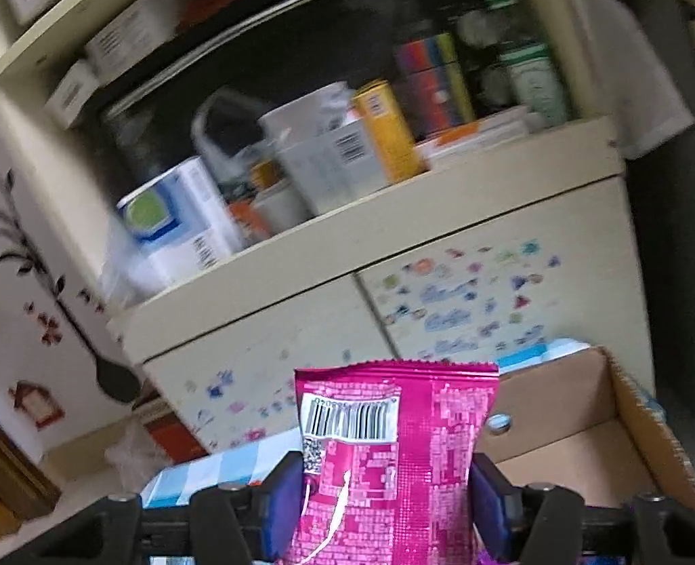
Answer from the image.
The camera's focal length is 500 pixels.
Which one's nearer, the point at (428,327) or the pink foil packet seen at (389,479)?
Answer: The pink foil packet seen at (389,479).
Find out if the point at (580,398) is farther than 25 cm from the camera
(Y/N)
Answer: Y.
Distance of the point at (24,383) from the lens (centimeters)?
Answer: 115.9 cm.
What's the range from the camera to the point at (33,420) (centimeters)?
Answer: 121.5 cm.
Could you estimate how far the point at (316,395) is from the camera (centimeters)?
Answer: 12.8 cm.
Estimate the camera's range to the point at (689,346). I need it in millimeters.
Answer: 528 mm.
